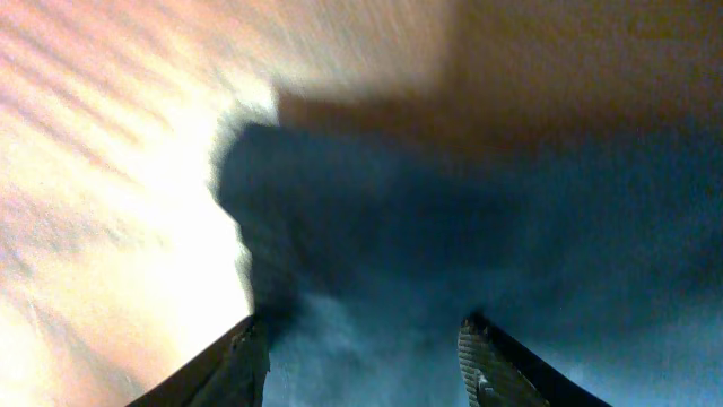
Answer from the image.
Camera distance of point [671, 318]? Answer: about 9.0 cm
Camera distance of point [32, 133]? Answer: about 8.2 cm
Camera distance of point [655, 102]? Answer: about 7.4 cm
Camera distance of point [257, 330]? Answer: about 8.8 cm
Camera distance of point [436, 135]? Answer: about 7.7 cm
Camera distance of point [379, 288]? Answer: about 9.0 cm
